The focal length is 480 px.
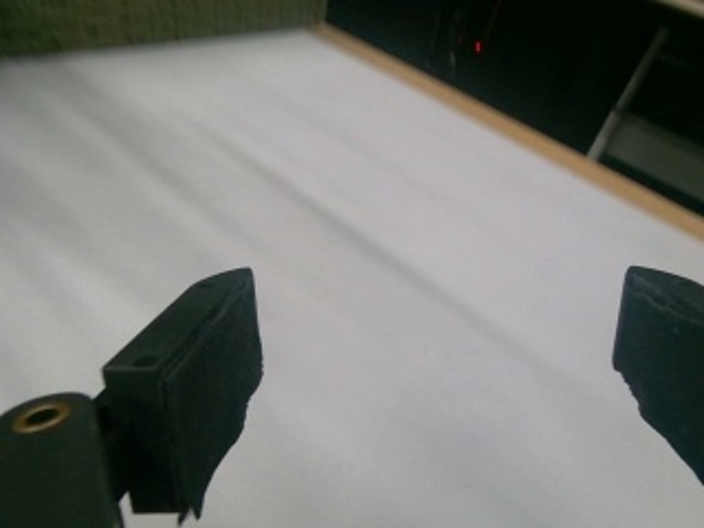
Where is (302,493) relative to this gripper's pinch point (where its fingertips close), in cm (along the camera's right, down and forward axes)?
(-3.6, 7.4, 5.9)

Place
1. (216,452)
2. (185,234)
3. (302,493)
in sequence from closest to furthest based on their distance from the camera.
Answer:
(216,452)
(302,493)
(185,234)

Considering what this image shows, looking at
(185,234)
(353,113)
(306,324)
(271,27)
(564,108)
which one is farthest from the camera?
(564,108)

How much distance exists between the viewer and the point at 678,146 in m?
1.442

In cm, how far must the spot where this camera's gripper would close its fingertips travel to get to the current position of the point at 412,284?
15.0

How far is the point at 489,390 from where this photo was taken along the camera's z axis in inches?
8.57

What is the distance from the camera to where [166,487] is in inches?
2.62

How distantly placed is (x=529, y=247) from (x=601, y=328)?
0.072 metres

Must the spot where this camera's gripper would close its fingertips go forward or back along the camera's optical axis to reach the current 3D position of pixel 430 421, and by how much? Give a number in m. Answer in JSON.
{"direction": "forward", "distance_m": 0.089}

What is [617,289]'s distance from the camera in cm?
29.5

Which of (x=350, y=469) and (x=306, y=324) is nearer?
(x=350, y=469)

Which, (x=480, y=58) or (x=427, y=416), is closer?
(x=427, y=416)

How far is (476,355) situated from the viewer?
232 mm

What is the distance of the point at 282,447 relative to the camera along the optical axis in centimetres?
18.1

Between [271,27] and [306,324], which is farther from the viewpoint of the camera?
[271,27]

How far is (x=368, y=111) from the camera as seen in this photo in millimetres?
411

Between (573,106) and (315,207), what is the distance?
1.673m

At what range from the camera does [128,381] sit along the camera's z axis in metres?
0.063

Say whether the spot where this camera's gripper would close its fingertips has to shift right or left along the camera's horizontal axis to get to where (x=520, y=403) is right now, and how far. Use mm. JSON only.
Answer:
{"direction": "right", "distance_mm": 59}

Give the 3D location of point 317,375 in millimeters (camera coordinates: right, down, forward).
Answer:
(-14, 48, 207)

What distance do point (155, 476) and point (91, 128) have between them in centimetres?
29.5

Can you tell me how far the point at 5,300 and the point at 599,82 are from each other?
70.87 inches

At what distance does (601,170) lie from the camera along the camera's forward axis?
466 millimetres

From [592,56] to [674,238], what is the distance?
4.823ft

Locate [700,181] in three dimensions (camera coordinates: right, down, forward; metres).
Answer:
(1.123, -0.267, 1.438)

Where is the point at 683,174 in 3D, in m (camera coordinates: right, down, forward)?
(1.078, -0.291, 1.460)

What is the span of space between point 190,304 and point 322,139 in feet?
0.958
